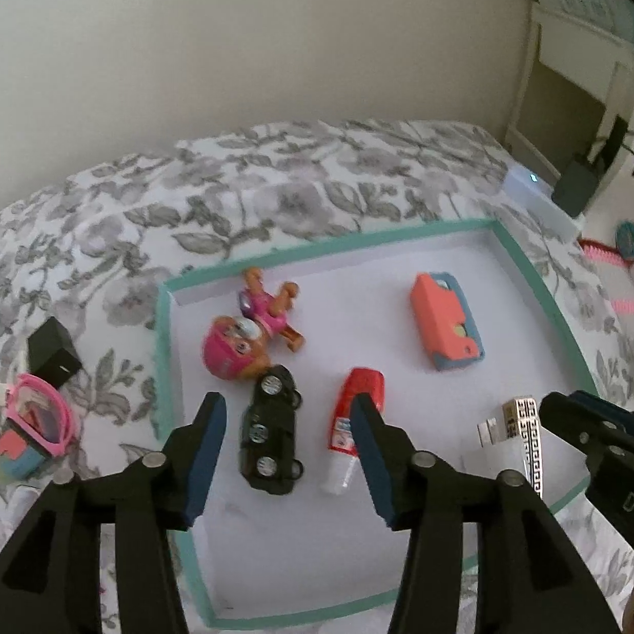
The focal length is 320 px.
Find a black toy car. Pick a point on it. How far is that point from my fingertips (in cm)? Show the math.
Where the fingertips would meet: pixel (285, 402), depth ≈ 13.1 cm
Black toy car: pixel (269, 429), depth ≈ 15.7 cm
Ahead = object depth - fingertip depth = 15.7 - 13.1 = 2.6 cm
Right of the fingertips ≈ -0.8 cm
Down from the fingertips ≈ 2.2 cm
Total distance = sqrt(ahead^2 + right^2 + down^2) = sqrt(2.6^2 + (-0.8)^2 + 2.2^2) = 3.5 cm
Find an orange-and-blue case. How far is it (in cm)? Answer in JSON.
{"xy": [446, 322], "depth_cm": 18.9}
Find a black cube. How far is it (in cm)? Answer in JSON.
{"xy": [52, 352], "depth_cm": 19.7}
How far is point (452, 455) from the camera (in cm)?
16.6
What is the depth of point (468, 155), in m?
0.332
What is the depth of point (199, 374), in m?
0.209
